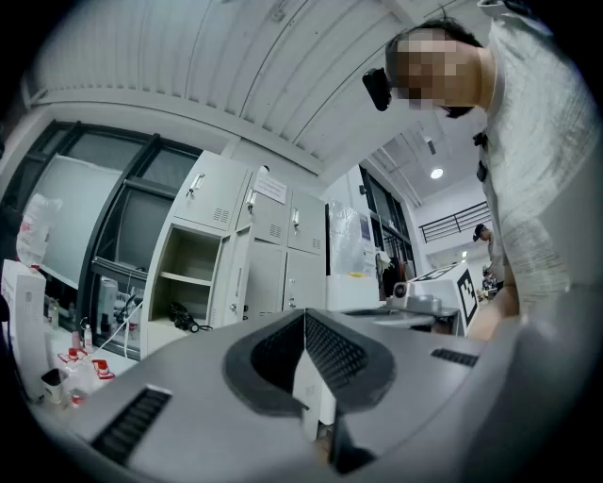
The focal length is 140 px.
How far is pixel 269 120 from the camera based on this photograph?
3.867 feet

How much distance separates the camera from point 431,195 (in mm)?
2725

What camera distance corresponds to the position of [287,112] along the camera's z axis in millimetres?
1104

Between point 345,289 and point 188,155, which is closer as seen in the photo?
point 345,289

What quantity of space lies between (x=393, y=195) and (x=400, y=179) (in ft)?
1.534

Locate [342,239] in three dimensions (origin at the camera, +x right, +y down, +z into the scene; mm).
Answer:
(311, -23, 1069)

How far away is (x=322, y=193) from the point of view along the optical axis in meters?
1.549

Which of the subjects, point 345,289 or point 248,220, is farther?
point 345,289

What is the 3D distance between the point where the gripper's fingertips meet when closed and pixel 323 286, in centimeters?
71.0

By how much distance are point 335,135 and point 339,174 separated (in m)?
0.446

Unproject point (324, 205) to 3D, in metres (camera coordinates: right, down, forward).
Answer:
(0.159, -0.263, 0.982)

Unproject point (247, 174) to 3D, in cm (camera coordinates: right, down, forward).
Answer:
(-29.2, -35.8, 68.8)

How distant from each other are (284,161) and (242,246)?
50.20 inches

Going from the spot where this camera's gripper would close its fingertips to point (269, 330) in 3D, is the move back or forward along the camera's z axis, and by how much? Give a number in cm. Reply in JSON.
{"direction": "back", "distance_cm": 3.8}

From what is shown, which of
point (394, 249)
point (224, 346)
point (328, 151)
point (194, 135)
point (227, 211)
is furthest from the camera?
point (394, 249)

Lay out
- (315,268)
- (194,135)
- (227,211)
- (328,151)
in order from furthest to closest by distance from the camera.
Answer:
(328,151), (194,135), (315,268), (227,211)

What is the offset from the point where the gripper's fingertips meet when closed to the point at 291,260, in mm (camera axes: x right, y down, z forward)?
(-61, 41, 597)

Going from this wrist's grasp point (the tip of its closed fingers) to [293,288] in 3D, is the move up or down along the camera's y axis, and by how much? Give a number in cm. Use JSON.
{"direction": "down", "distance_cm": 17.1}

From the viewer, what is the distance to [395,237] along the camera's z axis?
257.4 centimetres

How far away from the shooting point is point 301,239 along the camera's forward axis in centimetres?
77.7

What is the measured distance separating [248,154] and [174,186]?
76.1 cm

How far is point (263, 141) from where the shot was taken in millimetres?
1252

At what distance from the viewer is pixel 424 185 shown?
253.1cm

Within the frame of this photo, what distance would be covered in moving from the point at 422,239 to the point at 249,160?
3924 mm

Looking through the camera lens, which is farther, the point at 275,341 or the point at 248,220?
the point at 248,220

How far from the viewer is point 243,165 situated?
70.2 centimetres

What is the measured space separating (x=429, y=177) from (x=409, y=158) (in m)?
0.771
